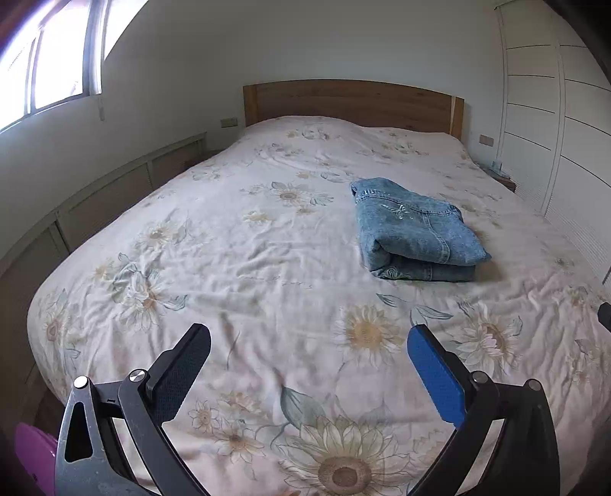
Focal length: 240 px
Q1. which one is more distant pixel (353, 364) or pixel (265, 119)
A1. Pixel (265, 119) is more distant.

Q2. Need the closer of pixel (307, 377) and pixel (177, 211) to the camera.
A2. That's pixel (307, 377).

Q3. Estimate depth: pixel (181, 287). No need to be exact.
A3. It's 38 centimetres away.

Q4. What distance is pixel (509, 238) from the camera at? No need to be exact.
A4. I'd estimate 50 centimetres.

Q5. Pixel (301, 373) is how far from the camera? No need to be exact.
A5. Pixel (301, 373) sits about 26 centimetres away.

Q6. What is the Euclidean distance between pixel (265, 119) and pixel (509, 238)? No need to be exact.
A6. Just about 195 centimetres.

